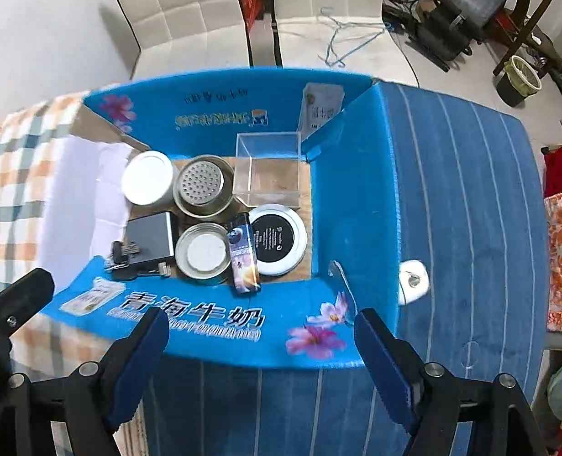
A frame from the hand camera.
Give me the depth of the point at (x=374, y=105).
Close to 22.0 cm.

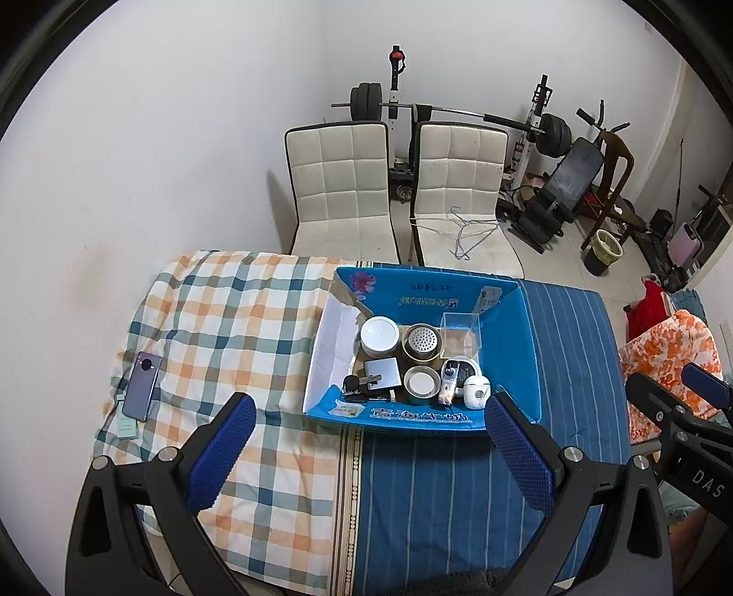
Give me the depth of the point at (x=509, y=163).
Close to 188.2 cm.

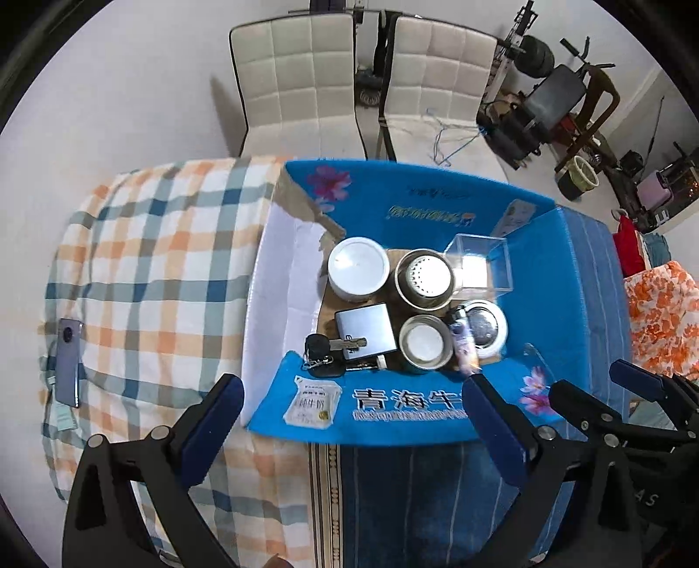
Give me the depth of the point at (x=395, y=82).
Close to 71.3 cm.

